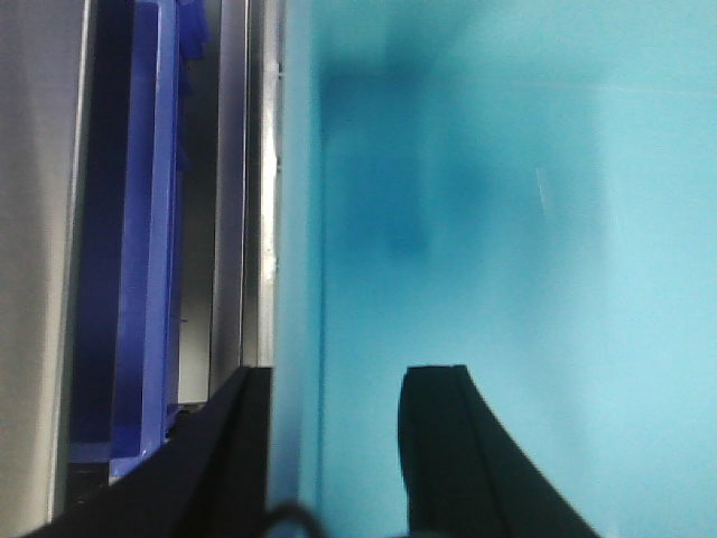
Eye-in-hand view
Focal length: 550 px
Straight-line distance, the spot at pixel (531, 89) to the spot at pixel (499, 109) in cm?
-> 1.5 cm.
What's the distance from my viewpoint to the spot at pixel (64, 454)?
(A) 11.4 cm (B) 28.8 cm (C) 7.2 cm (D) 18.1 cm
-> D
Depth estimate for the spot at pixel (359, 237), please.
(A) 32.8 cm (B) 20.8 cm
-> B
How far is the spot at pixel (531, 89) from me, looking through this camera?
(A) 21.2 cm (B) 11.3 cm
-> A
